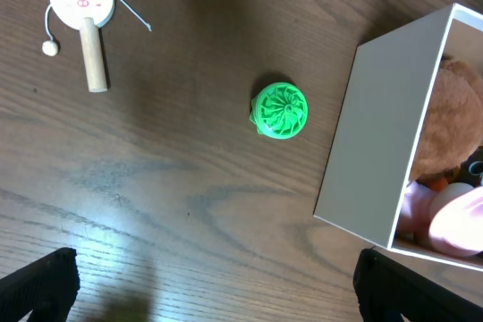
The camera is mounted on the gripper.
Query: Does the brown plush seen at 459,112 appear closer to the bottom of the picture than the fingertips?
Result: No.
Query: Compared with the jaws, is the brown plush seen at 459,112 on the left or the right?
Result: Right.
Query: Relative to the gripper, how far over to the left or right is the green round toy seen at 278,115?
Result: Right: 6.0 cm.
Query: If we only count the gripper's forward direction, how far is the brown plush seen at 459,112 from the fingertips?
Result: Roughly 15.8 cm.
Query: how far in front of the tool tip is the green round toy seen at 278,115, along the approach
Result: Roughly 18.4 cm.
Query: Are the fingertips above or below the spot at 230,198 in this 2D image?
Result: Below.
